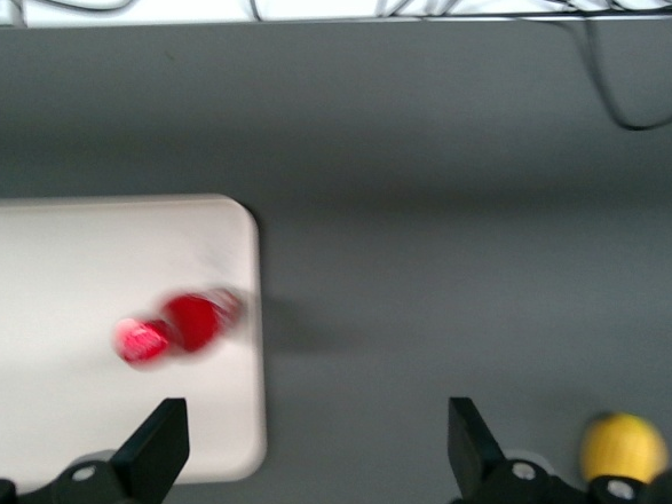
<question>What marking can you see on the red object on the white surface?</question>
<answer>It has blurry pale or white markings on its red surface.</answer>
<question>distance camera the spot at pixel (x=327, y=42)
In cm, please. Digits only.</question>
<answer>44.2</answer>
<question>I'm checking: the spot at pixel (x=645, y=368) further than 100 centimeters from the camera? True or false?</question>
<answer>False.</answer>
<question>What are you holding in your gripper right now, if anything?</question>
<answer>Nothing</answer>
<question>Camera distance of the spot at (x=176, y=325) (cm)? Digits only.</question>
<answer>29.6</answer>
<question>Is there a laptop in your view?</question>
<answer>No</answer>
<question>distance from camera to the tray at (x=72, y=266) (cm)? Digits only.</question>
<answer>42.2</answer>
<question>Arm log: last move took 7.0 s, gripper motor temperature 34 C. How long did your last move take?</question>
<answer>7.0 s</answer>
